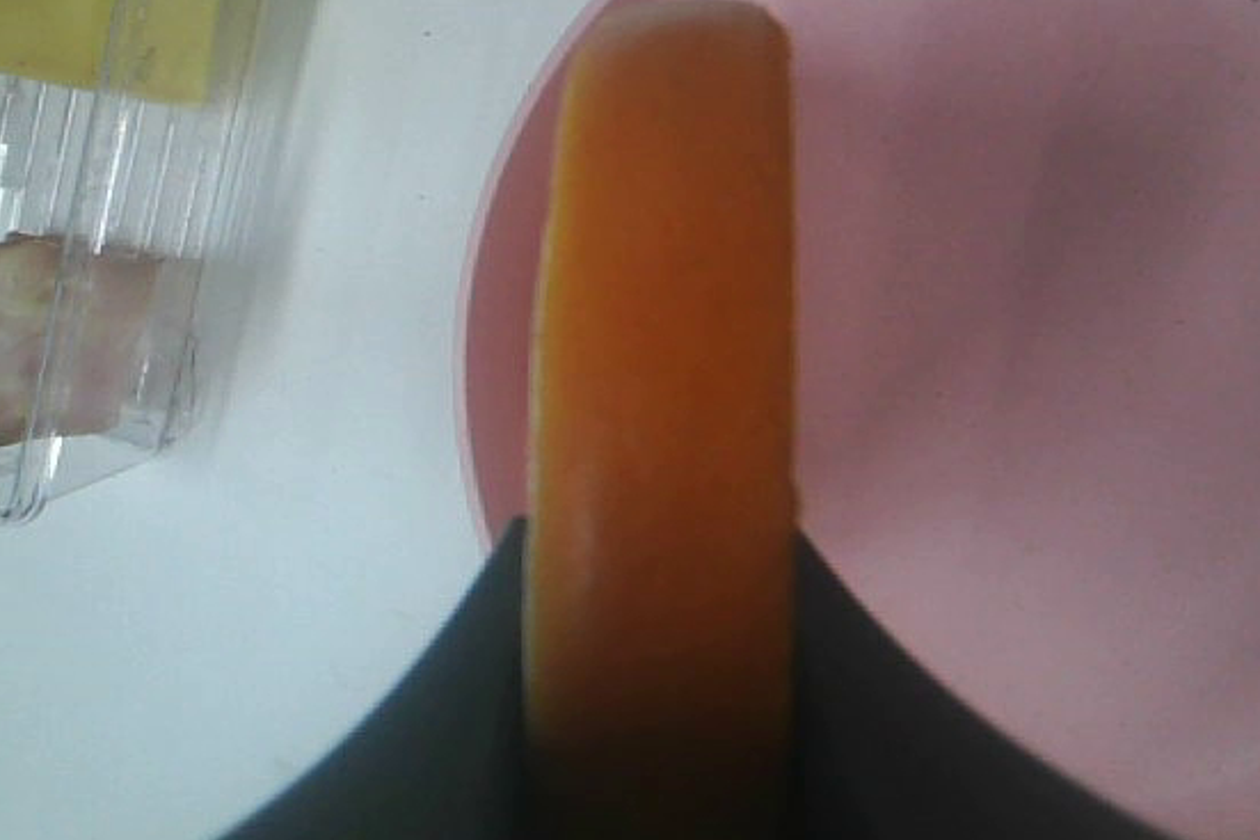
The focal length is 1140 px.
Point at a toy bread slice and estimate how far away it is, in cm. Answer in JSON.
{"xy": [664, 323], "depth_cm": 8.0}
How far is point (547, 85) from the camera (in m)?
0.235
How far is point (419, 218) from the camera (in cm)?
27.8
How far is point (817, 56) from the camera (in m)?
0.243
